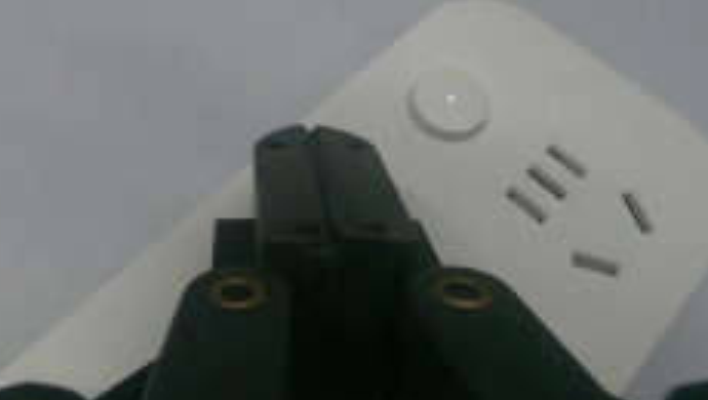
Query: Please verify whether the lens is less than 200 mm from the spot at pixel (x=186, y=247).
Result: Yes.
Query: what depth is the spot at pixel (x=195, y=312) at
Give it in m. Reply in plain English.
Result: The camera is separated from the spot at pixel (x=195, y=312) by 0.067 m.
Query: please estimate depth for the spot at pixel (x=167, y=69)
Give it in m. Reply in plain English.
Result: The depth of the spot at pixel (x=167, y=69) is 0.156 m.
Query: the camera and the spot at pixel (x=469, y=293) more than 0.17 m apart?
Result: No.
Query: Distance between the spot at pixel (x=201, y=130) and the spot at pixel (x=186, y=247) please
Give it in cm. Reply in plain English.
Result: Taking depth into account, the spot at pixel (x=201, y=130) and the spot at pixel (x=186, y=247) are 6.2 cm apart.
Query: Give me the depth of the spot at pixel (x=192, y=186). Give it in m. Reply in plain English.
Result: In camera coordinates, the spot at pixel (x=192, y=186) has a depth of 0.145 m.
